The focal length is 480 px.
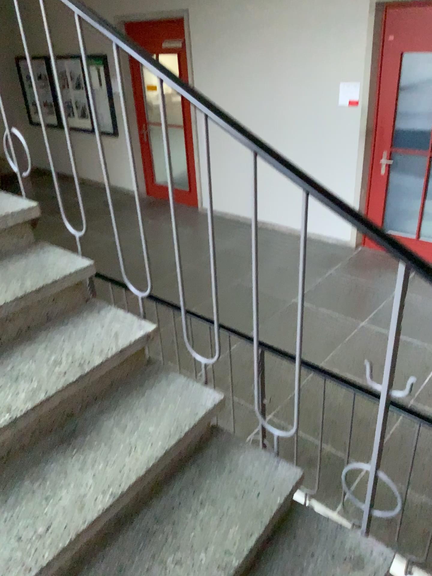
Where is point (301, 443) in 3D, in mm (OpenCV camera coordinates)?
(519, 970, 2881)

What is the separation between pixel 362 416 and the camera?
10.3 ft

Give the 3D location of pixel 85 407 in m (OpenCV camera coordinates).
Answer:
(-0.41, 0.40, 1.52)

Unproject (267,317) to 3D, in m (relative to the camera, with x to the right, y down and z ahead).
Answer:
(0.47, 0.31, 4.23)

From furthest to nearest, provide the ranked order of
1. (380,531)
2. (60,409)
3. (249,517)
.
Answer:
1. (380,531)
2. (60,409)
3. (249,517)

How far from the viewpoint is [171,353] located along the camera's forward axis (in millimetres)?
3406

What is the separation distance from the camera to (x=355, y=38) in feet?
14.9

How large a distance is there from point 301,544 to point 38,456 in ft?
2.64

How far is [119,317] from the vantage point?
173 centimetres

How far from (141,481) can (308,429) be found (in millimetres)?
1931

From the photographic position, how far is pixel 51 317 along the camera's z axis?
67.0 inches

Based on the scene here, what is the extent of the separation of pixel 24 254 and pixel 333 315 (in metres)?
3.06

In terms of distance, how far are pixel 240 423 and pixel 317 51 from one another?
3.77 metres

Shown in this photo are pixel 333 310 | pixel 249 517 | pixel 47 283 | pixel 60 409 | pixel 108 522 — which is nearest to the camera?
pixel 108 522

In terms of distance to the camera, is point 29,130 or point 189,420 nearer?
point 189,420

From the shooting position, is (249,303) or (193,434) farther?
(193,434)

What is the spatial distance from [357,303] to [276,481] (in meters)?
3.25

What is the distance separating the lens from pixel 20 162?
6.00ft

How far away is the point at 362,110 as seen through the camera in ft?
15.4

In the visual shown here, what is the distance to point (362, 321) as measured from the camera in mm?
4160

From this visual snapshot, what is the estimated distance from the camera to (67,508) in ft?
3.97

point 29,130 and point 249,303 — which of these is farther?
point 29,130

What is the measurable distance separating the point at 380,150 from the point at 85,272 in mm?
3896
